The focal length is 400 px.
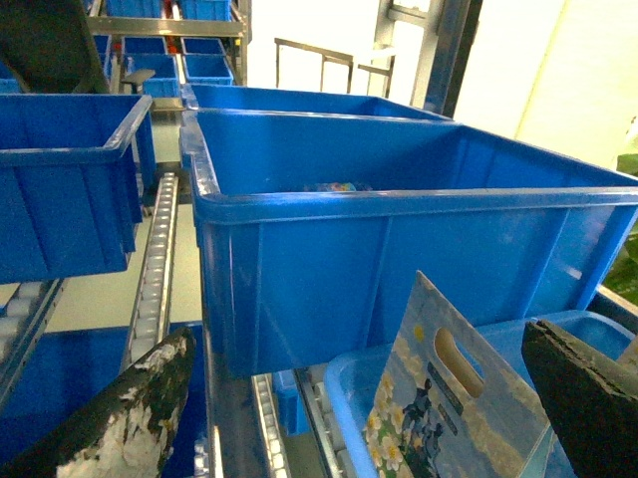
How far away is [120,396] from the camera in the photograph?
73 millimetres

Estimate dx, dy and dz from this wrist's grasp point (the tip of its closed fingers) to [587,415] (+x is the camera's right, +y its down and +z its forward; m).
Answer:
(0.043, 0.011, -0.021)

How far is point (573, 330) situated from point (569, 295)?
0.041 meters

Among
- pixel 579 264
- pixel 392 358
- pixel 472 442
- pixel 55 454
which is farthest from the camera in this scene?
pixel 579 264

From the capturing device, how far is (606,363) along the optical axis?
0.078 metres

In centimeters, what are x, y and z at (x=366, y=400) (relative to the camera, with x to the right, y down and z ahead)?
(3.4, 13.7, 35.9)

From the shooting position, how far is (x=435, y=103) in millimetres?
837

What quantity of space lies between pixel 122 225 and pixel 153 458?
20.01 inches

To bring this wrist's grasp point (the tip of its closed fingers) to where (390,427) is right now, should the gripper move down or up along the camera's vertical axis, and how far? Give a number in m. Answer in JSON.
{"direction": "down", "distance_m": 0.107}

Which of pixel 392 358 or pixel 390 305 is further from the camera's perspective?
pixel 390 305

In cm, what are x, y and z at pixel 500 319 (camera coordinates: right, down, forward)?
(18.6, 7.6, 43.0)

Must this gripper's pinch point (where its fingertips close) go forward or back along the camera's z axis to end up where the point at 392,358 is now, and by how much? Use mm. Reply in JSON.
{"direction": "forward", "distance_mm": 189}

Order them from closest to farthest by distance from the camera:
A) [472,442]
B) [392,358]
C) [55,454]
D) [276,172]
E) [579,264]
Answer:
[55,454]
[472,442]
[392,358]
[579,264]
[276,172]

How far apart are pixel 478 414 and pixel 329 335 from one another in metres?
0.163

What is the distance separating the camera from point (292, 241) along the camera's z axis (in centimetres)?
29.0

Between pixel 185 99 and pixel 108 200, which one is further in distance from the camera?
pixel 185 99

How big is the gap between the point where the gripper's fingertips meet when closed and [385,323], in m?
0.273

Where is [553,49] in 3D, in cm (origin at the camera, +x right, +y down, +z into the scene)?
(81.7, -72.4, 144.3)

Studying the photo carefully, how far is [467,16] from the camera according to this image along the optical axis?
74.3 cm

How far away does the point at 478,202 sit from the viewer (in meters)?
0.329

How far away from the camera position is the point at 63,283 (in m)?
0.566

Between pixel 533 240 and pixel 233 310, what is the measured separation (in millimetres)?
287

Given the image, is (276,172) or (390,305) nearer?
(390,305)

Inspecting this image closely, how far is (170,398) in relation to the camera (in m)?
0.086

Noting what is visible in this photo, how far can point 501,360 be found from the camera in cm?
19.3

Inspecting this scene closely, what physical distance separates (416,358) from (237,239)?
0.468 ft

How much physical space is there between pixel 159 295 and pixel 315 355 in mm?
258
